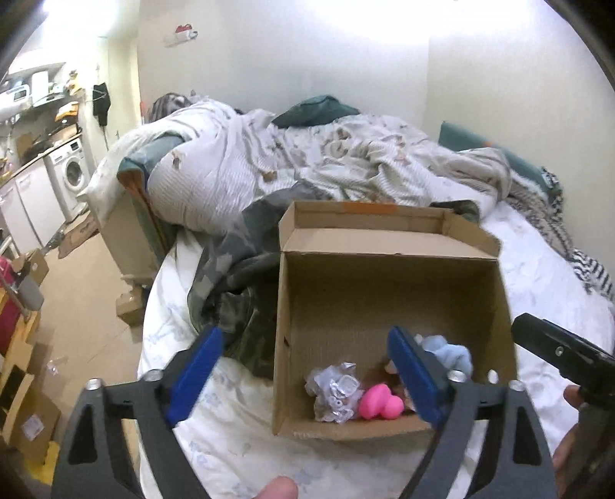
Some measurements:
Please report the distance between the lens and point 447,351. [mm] Its depth is about 218mm.
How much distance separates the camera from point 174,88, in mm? 1083mm, roughly.
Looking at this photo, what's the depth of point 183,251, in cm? Approximately 45.8cm.
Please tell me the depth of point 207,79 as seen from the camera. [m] About 1.110m.
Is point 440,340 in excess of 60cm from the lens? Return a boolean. False
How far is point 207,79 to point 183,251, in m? The distance is about 1.393m.
